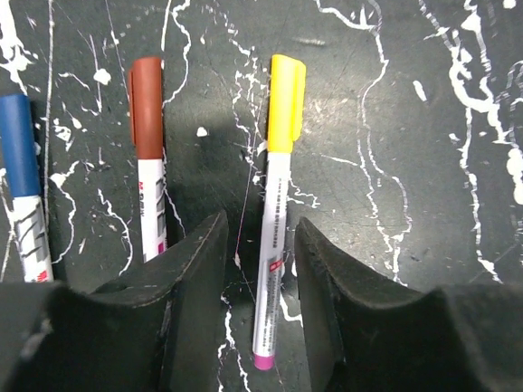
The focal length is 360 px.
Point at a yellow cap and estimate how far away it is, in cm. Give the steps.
Pixel: (289, 71)
Edges: (283, 152), (289, 57)
Apparent span = √((289 − 283)² + (152 − 57)²) = 95 px
Actual span ≈ 3.9 cm
Distance = focal length × actual span ÷ apparent span = 360 × 3.9 ÷ 95 = 14.8 cm
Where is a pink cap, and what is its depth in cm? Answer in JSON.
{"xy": [264, 364], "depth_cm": 16.2}
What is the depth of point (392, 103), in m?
0.16
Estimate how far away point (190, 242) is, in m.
0.11
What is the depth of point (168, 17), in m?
0.15
